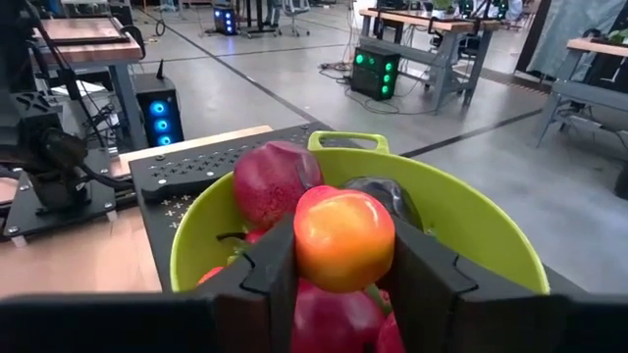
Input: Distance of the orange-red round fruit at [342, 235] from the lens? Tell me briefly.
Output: Close to 0.09m.
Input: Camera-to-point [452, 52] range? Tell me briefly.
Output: The camera is 2.88m from point [452, 52].
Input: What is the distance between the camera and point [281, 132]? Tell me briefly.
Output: About 0.38m from the camera.
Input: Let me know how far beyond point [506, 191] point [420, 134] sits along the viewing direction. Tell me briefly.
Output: Around 0.70m, I think.
